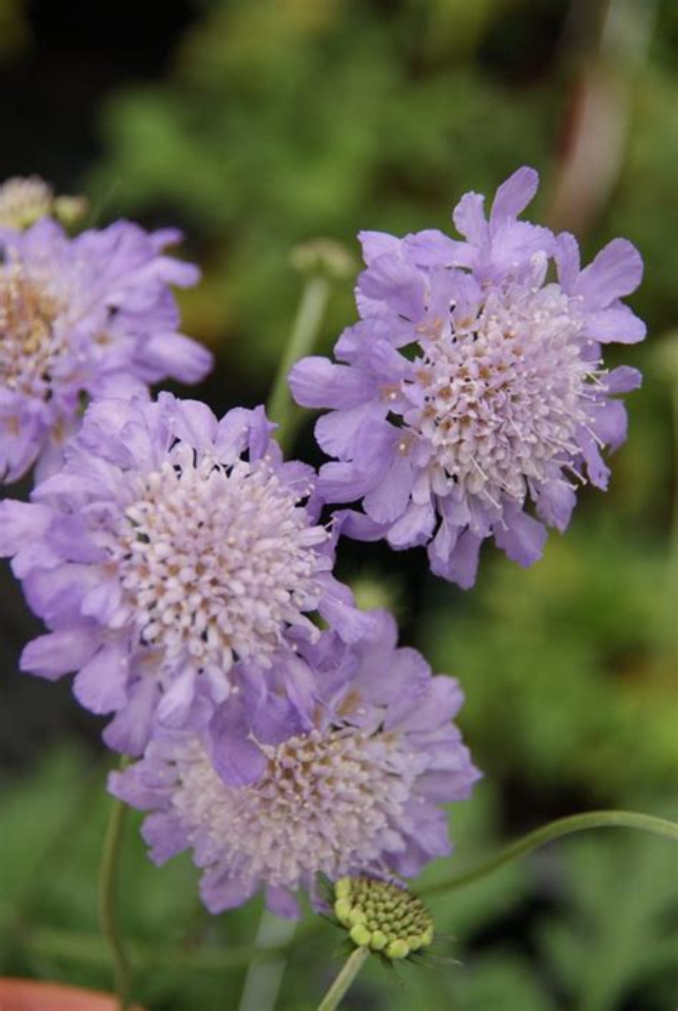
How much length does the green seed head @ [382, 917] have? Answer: 1.3 cm
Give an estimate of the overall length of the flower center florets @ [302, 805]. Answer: 2.9 cm
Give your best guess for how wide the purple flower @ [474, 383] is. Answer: 4.8 cm
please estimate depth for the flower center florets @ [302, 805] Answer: 27.2 cm
